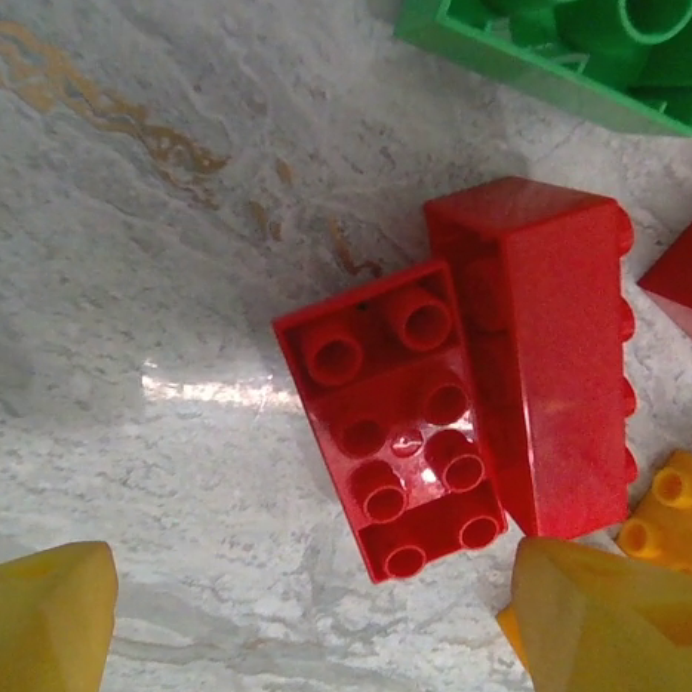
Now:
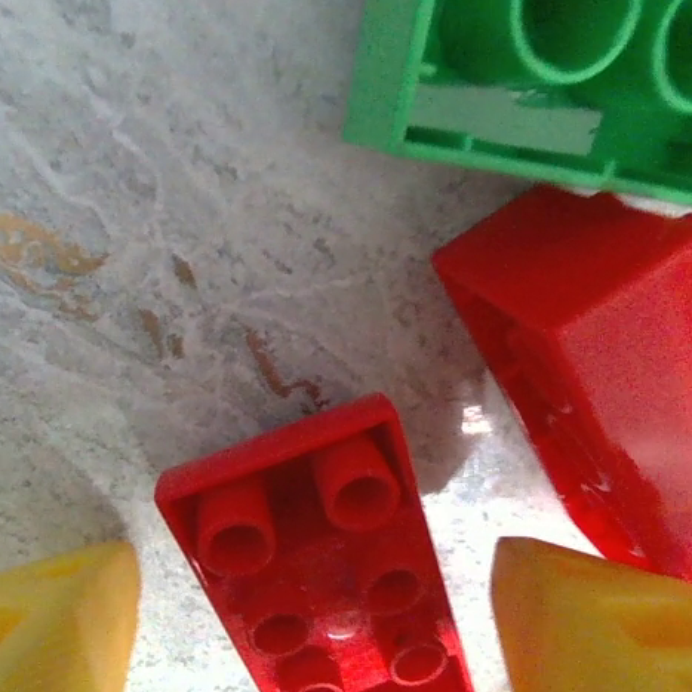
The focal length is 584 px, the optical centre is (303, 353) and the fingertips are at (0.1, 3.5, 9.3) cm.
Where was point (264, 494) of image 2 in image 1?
[349, 326]
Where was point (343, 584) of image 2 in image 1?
[407, 402]
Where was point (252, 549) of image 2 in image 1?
[342, 364]
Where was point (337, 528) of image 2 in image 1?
[405, 347]
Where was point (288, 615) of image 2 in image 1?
[369, 421]
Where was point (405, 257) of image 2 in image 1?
[447, 162]
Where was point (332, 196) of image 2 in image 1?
[394, 114]
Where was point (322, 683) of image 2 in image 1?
[392, 486]
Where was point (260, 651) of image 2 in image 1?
[344, 455]
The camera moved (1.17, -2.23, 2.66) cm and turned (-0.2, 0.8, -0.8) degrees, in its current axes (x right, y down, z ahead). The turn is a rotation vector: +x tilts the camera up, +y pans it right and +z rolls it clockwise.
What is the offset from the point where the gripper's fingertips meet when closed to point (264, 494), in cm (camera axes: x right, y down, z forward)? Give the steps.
Same point in image 1: (349, 326)
Lens distortion: small
With the camera's turn undone = (349, 326) rotated by (0.2, -0.8, 0.8) degrees = (341, 325)
Shift in y = 325 − 494 = -169 px
Pixels from centre = 325 − 353 = -28 px
Depth = (focal length × move down − pixels from centre × move ahead) / shift = (584 × (-2.23) − (-28) × 2.66) / (-169) = (-1302.32 − (-74.48)) / (-169) = -1227.84 / (-169) = 7.3 cm
Right of the camera = (x − centre x) × depth / focal length = (264 − 303) × 7.3 / 584 = -0.5 cm
Down from the camera = (y − centre y) × depth / focal length = (494 − 353) × 7.3 / 584 = 1.8 cm
Offset = (right, down, depth) − fingertips = (-0.5, 1.8, 7.3) − (0.1, 3.5, 9.3) = (-0.6, -1.7, -2.0) cm
Would the fingertips close on that exact spot? no
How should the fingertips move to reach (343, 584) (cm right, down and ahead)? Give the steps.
Same point in image 1: (407, 402)
Lens distortion: small
With the camera's turn undone = (407, 402) rotated by (0.2, -0.8, 0.8) degrees = (398, 401)
Shift in y = 401 − 584 = -183 px
Pixels from centre = 401 − 353 = 48 px
Depth = (focal length × move down − pixels from centre × move ahead) / shift = (584 × (-2.23) − 48 × 2.66) / (-183) = (-1302.32 − 127.68) / (-183) = -1430 / (-183) = 7.8 cm
Right of the camera = (x − centre x) × depth / focal length = (343 − 303) × 7.8 / 584 = 0.5 cm
Down from the camera = (y − centre y) × depth / focal length = (584 − 353) × 7.8 / 584 = 3.1 cm
Offset = (right, down, depth) − fingertips = (0.5, 3.1, 7.8) − (0.1, 3.5, 9.3) = (0.4, -0.4, -1.5) cm
Would the fingertips close on that exact spot? yes
